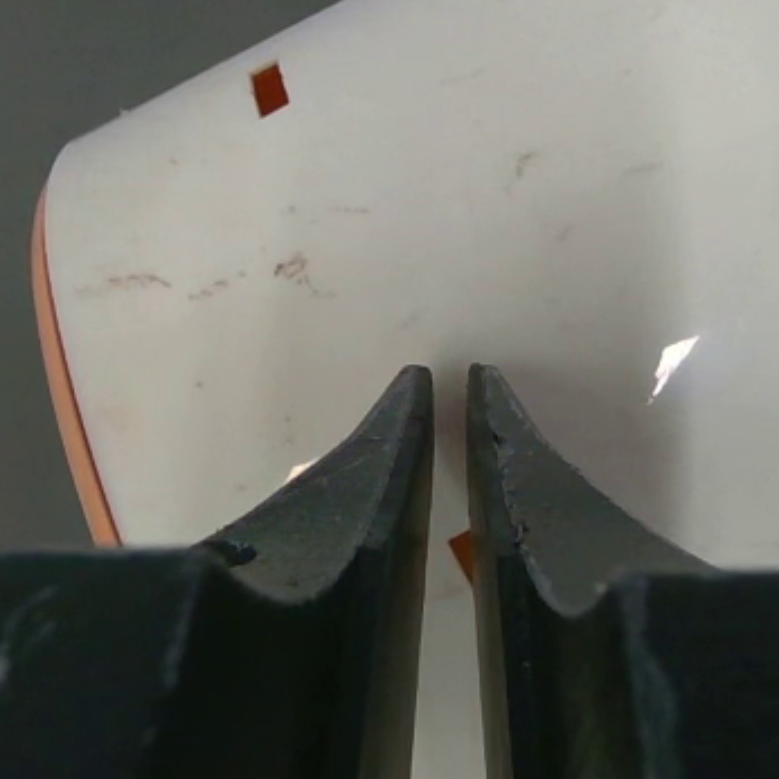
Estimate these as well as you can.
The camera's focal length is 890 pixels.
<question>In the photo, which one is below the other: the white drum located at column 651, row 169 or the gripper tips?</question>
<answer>the gripper tips</answer>
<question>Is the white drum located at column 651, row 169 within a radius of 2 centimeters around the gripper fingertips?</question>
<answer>no</answer>
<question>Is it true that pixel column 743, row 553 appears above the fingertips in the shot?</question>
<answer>no</answer>
